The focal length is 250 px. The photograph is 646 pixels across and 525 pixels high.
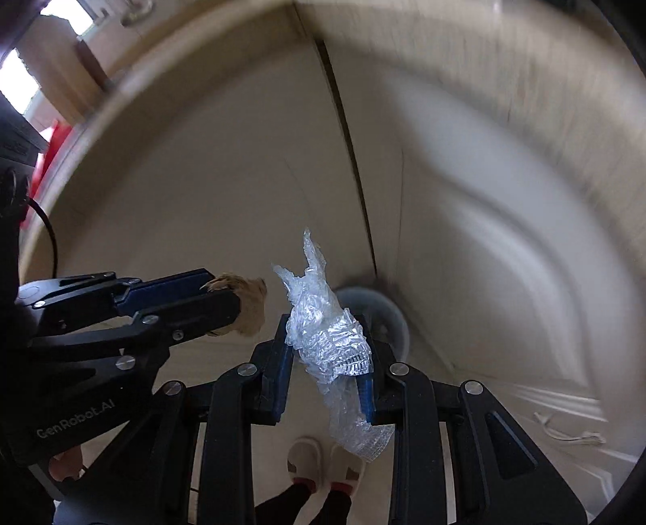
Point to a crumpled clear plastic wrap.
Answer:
[327,330]

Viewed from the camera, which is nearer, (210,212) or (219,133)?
(219,133)

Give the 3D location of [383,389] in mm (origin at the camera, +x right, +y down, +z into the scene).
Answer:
(21, 41, 71)

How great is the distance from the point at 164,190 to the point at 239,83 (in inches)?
3.64

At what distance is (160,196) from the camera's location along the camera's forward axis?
0.498 ft

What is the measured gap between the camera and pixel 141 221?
15.6 centimetres

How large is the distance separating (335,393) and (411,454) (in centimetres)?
5.5

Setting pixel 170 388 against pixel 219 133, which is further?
pixel 219 133

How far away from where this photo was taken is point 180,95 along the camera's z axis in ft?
0.344

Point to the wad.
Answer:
(250, 306)

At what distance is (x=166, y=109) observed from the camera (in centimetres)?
10.7

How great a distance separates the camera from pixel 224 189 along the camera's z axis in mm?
184

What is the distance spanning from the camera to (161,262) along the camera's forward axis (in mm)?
200

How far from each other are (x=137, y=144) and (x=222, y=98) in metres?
0.062

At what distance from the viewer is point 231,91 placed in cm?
12.1

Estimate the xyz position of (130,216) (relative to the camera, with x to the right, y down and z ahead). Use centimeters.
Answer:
(-14.4, -3.6, 14.6)

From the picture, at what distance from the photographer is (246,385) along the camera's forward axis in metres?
0.070

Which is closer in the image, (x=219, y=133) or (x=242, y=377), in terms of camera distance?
(x=242, y=377)
